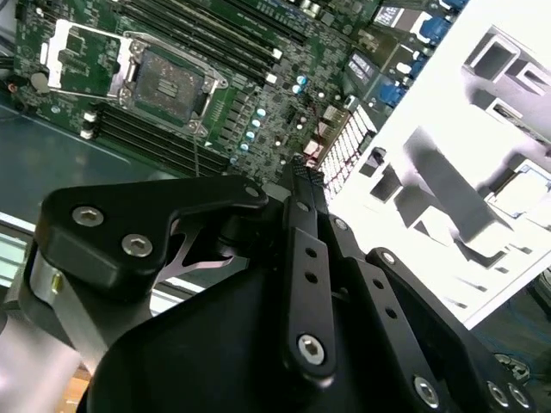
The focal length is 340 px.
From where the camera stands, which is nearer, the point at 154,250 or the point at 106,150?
the point at 154,250

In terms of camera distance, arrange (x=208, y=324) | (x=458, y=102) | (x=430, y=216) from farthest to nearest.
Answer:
1. (x=430, y=216)
2. (x=458, y=102)
3. (x=208, y=324)

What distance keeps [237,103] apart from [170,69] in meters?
0.069

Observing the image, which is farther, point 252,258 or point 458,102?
point 458,102

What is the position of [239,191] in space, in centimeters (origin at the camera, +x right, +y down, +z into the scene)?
(-1.1, -0.4, 11.0)

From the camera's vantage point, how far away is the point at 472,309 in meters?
0.508

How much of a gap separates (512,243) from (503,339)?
5.829ft

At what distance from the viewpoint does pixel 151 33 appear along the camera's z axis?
12.10 inches

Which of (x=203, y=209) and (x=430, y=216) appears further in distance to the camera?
(x=430, y=216)

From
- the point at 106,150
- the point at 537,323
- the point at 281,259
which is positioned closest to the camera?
the point at 281,259

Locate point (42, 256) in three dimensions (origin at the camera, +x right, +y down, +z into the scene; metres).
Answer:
(-0.049, 0.011, 0.072)

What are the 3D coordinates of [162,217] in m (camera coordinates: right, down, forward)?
(-0.027, 0.003, 0.084)

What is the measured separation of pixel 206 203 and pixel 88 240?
0.114 feet

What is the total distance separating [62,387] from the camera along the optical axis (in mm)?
395

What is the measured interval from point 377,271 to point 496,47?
0.983ft

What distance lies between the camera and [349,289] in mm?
95

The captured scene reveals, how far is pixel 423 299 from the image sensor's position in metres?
0.101

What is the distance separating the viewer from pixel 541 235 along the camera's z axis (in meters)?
0.433

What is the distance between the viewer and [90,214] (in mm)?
74

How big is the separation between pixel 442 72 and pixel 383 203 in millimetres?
202

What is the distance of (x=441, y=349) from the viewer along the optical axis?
3.55 inches

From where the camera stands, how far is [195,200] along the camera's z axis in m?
0.095

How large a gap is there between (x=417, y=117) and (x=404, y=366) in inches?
6.12
